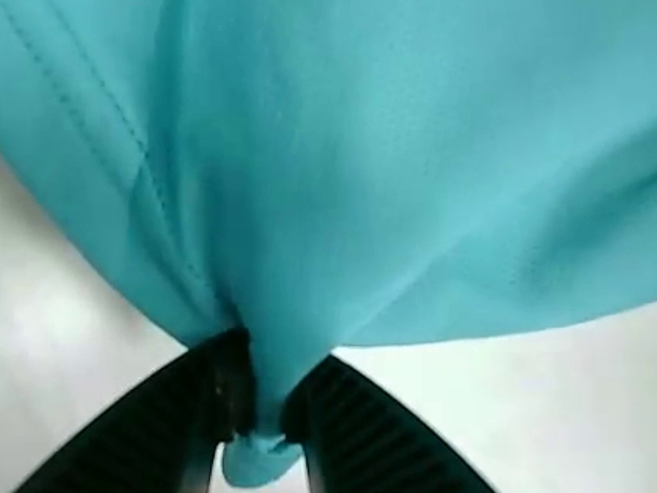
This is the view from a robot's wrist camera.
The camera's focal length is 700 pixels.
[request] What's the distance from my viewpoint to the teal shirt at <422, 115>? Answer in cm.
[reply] About 12.5 centimetres from the camera.
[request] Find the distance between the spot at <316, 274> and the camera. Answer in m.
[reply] 0.127 metres from the camera.
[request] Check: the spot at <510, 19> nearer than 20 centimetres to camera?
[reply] yes
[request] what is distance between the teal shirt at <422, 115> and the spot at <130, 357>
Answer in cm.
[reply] They're about 8.2 centimetres apart.
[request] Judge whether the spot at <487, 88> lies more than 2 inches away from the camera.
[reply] yes
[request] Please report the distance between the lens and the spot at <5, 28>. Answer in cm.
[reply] I'd say 11.1 centimetres.
